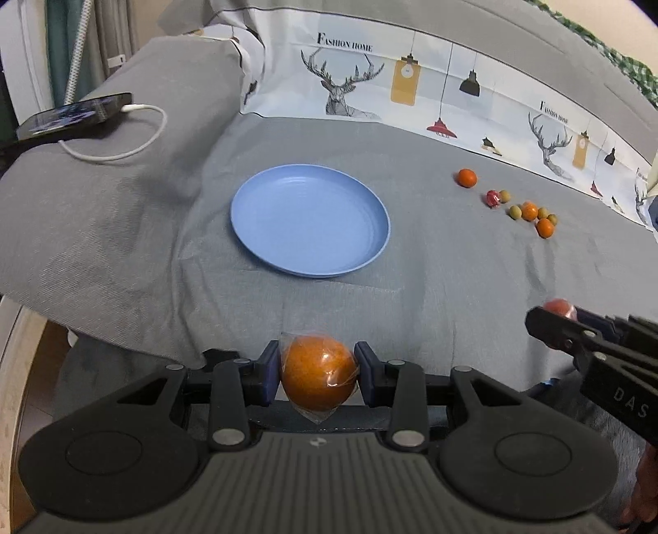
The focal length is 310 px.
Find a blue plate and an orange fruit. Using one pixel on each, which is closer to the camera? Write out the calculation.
Blue plate: at (311, 221), depth ≈ 38.8 cm
Orange fruit: at (318, 368), depth ≈ 11.9 cm
Compare the depths: 11.9 < 38.8
Closer: orange fruit
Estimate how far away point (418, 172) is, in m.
0.508
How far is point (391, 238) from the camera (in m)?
0.397
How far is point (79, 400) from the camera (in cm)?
15.6
